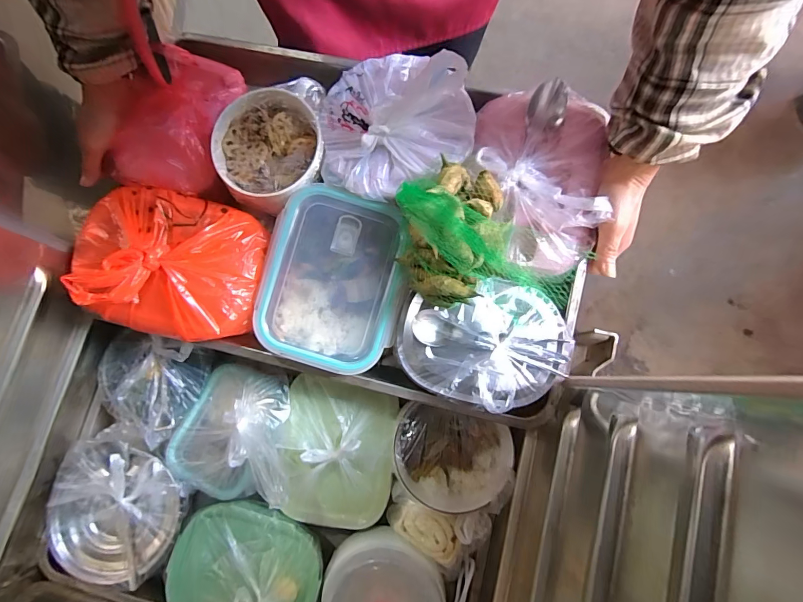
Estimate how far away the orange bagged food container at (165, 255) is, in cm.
41.7
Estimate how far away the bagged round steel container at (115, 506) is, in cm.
49.4
